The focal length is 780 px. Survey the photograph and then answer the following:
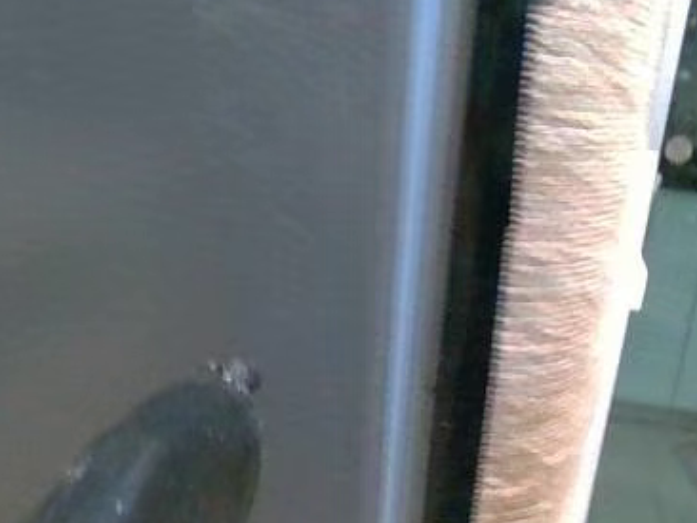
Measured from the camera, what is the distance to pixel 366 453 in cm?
16.7

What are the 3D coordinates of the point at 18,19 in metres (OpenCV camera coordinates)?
(-0.060, -0.044, 0.155)

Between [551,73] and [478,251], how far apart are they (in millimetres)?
35

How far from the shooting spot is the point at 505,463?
16.2 centimetres

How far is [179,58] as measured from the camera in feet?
0.49

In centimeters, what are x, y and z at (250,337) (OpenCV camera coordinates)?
(-2.0, 1.6, 16.4)

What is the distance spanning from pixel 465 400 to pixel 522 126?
57 mm

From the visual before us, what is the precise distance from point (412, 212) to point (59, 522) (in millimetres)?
96

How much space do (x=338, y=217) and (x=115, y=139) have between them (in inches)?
1.78

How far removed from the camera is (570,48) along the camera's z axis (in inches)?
5.37

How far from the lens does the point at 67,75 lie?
0.513 feet

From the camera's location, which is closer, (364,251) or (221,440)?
(221,440)

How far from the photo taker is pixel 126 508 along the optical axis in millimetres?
68

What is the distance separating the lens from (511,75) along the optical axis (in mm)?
136

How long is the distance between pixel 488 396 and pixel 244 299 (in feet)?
0.18

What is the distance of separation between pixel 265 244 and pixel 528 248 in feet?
0.17

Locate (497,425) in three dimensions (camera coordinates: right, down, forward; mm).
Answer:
(31, 35, 158)

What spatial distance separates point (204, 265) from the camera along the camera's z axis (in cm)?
16.2

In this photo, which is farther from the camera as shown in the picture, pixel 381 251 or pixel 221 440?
pixel 381 251

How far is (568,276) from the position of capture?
0.15 m
